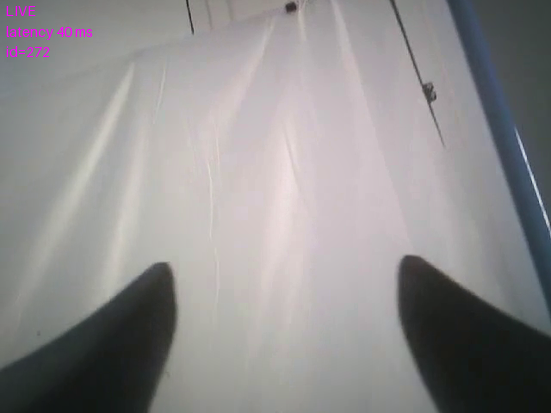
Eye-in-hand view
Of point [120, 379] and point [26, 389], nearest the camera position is point [26, 389].
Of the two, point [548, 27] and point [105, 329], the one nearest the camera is point [105, 329].
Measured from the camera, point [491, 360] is 7.1 cm away.
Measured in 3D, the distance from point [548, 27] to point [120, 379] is 72.0 cm.
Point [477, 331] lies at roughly 8.4 cm from the camera.
